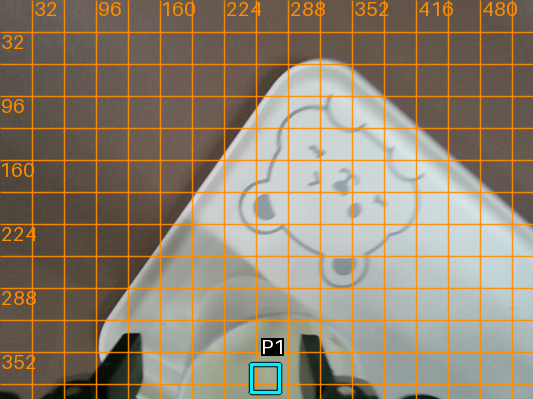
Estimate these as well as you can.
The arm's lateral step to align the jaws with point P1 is 22 mm to the right.
